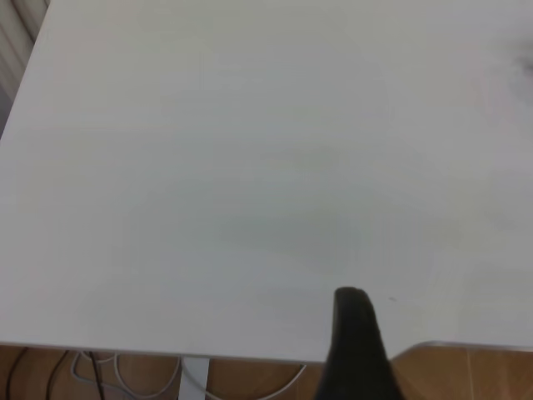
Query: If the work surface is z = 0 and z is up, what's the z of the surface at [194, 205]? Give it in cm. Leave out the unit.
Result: 0.0
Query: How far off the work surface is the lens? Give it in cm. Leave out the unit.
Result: 46.3
